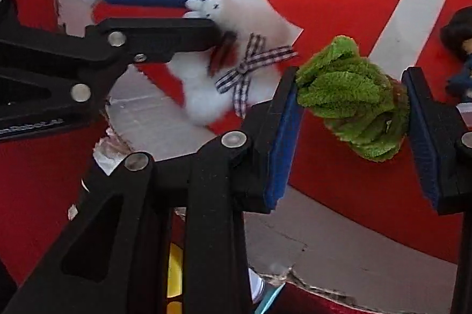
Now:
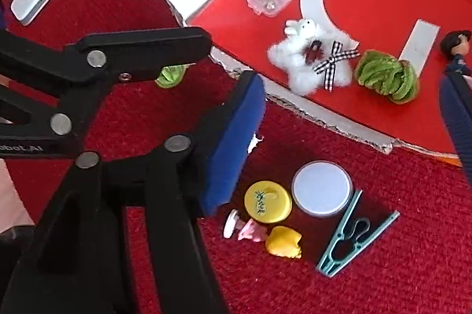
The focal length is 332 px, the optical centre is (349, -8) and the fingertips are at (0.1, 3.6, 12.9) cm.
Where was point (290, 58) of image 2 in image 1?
[186, 64]
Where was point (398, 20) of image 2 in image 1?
out of view
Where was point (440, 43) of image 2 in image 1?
[444, 28]
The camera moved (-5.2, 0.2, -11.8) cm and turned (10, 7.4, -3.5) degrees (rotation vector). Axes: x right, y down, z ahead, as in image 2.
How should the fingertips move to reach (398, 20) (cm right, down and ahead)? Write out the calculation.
Same point in image 1: out of view, so can't triangulate
Depth by eye ≈ 28.5 cm
Right of the camera = (x - centre x) × depth / focal length = (398 - 349) × 28.5 / 332 = 4.2 cm
Down from the camera = (y - centre y) × depth / focal length = (20 - (-8)) × 28.5 / 332 = 2.4 cm
Offset = (right, down, depth) - fingertips = (4.2, 2.4, 28.5) - (0.1, 3.6, 12.9) = (4.1, -1.2, 15.6) cm
Between the fingers? no
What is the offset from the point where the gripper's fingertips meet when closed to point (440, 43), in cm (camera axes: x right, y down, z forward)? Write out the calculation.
Same point in image 1: (444, 28)
Lens distortion: small
Without the rotation = (444, 28) rotated by (-10, -7.4, 3.5) degrees = (397, 91)
Disparity in y = 91 - 43 = 48 px
Pixels from centre = 91 - (-8) = 99 px
Depth = (focal length × move down - pixels from centre × move ahead) / disparity = (332 × 0.2 - 99 × (-11.8)) / 48 = (66.4 - (-1168.2)) / 48 = 1234.6 / 48 = 25.7 cm
Right of the camera ≈ 7.3 cm
Down from the camera ≈ 4.1 cm
Offset = (right, down, depth) - fingertips = (7.3, 4.1, 25.7) - (0.1, 3.6, 12.9) = (7.2, 0.5, 12.8) cm
Between the fingers? no
